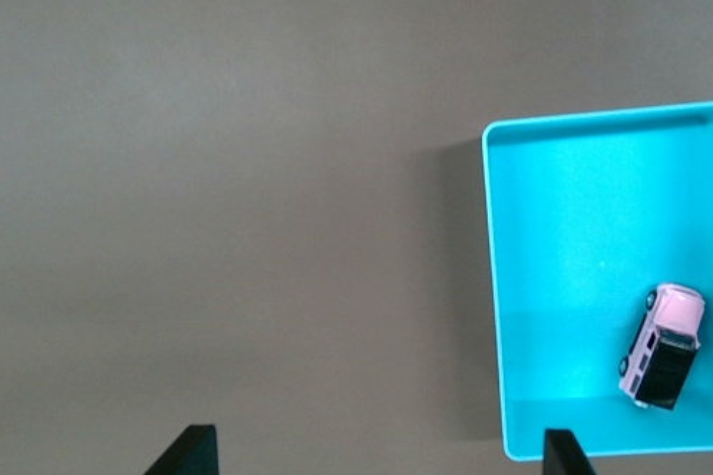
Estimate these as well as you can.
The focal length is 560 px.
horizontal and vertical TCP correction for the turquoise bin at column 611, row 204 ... 8 in right; 2 in up
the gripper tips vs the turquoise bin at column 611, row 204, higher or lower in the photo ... lower
